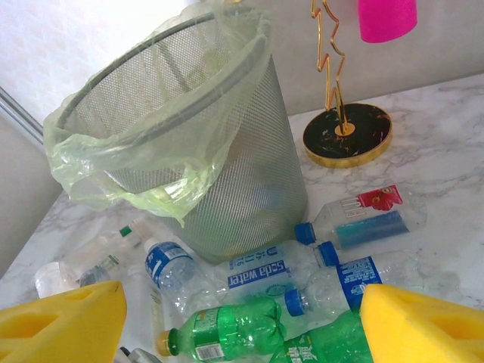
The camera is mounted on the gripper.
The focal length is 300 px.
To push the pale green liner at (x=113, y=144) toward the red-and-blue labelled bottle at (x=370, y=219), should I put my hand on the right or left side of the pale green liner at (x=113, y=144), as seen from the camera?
left
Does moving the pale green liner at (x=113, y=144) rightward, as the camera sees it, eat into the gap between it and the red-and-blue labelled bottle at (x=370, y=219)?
yes
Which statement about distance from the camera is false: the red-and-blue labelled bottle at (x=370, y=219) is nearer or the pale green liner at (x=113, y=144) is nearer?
the red-and-blue labelled bottle is nearer
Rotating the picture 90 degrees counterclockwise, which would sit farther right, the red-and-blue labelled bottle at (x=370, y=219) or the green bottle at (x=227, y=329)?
the green bottle
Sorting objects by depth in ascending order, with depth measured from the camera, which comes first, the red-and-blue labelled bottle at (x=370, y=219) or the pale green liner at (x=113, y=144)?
the pale green liner
